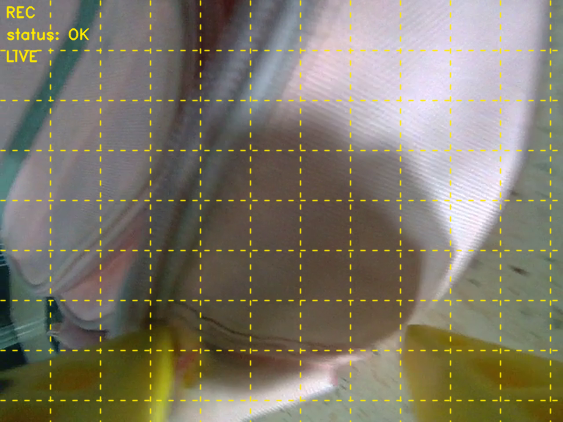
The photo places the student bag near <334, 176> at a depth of 0.08 meters.
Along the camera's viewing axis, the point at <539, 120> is 0.08 meters out.
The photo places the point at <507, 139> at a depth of 0.08 meters.
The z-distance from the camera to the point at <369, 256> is 0.09 meters.
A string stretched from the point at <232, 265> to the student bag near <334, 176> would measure 0.03 meters.
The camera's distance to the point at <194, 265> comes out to 0.08 meters.
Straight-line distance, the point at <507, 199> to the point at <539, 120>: 0.02 meters.
